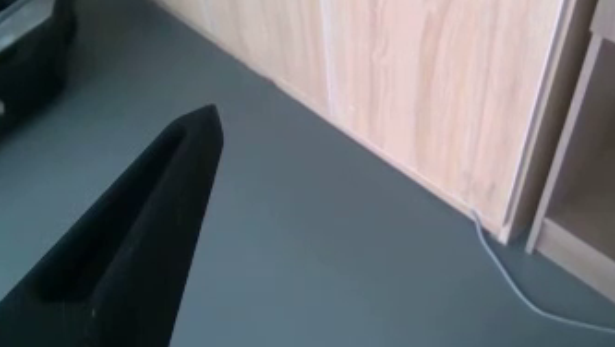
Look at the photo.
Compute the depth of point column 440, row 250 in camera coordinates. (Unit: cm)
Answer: 112.1
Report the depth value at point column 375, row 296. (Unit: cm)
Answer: 108.0
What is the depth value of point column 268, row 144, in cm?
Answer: 128.6
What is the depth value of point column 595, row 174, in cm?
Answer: 105.3
